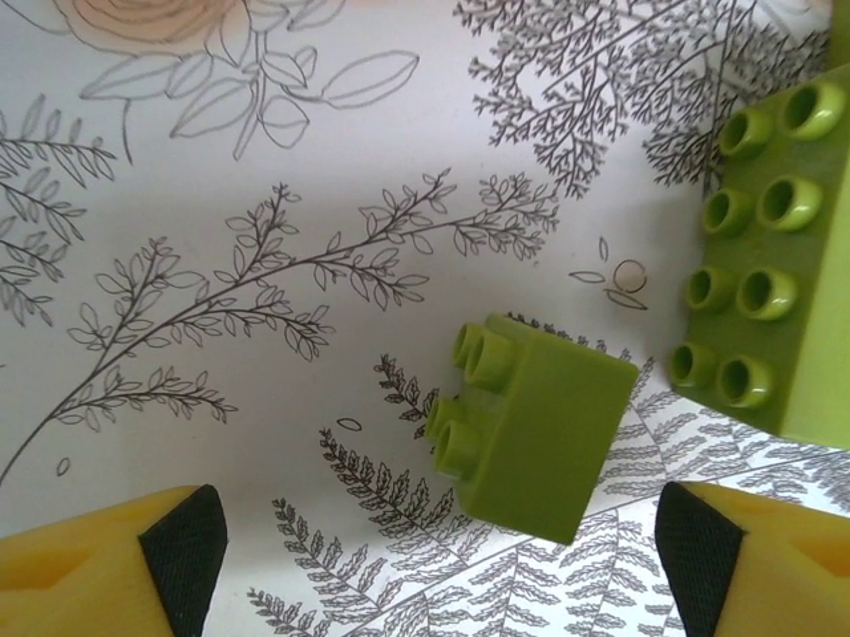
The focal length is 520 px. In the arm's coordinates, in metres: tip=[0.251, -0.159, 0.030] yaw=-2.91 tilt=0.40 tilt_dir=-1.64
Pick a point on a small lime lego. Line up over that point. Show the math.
Small lime lego: pixel (545, 424)
Spot straight below the gripper: (428, 471)
Gap right in the image ≈ 0.016 m
Gap up in the image ≈ 0.017 m
Image right, in the arm's axes = (cos(yaw), sin(yaw)) = (cos(-2.91), sin(-2.91)) = (-0.973, -0.230)
Image up, in the arm's axes = (-sin(yaw), cos(yaw)) = (0.230, -0.973)
Move = gap right × image right + gap up × image up = 0.016 × (-0.973, -0.230) + 0.017 × (0.230, -0.973) = (-0.012, -0.020) m
Goal = tip + move = (0.251, -0.159) + (-0.012, -0.020) = (0.239, -0.179) m
Distance to move = √((-0.012)² + (-0.020)²) = 0.023 m
Lined up already (within 0.02 m)? 0.023 ≥ 0.02, so no
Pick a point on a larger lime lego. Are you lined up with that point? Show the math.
Larger lime lego: pixel (777, 292)
Spot straight below the gripper: (428, 471)
Gap right in the image ≈ 0.055 m
Gap up in the image ≈ 0.038 m
Image right, in the arm's axes = (cos(yaw), sin(yaw)) = (cos(-2.91), sin(-2.91)) = (-0.973, -0.230)
Image up, in the arm's axes = (-sin(yaw), cos(yaw)) = (0.230, -0.973)
Move = gap right × image right + gap up × image up = 0.055 × (-0.973, -0.230) + 0.038 × (0.230, -0.973) = (-0.045, -0.050) m
Goal = tip + move = (0.251, -0.159) + (-0.045, -0.050) = (0.206, -0.209) m
Distance to move = √((-0.045)² + (-0.050)²) = 0.067 m
Lined up (within 0.02 m)? 0.067 ≥ 0.02, so no
